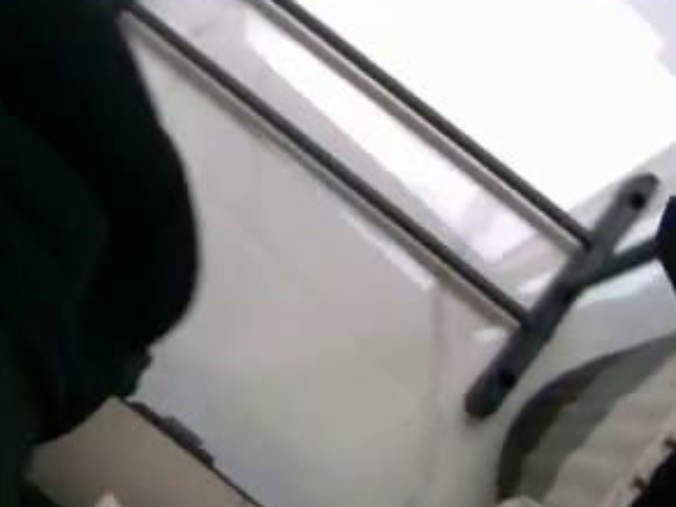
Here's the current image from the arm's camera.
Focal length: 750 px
Question: how far away is the surface at [619, 98] from the camera in this shot
Roughly is fine. Tell me briefly.
Answer: Maybe 106cm.

Question: What distance separates the surface at [147, 19] from the camera? Roughly is fine. Tell me briefly.
Answer: Roughly 99cm from the viewpoint.

Question: Give the 3D distance separating the surface at [147, 19] and the surface at [223, 3]. Roughly is fine. Tell me briefly.
Answer: About 11cm.

Question: Depth of the surface at [605, 237] from the viewer? Roughly is fine. Answer in a sentence.
Answer: I'd estimate 100cm.

Question: Measure how far the surface at [605, 237] and the surface at [556, 299] are from each other. Roughly is fine. Tell me briefly.
Answer: About 11cm apart.

Question: Please give distance of the surface at [619, 98] from the surface at [313, 362]. Roughly is fine. Tell me briefly.
Answer: Looks like 57cm.

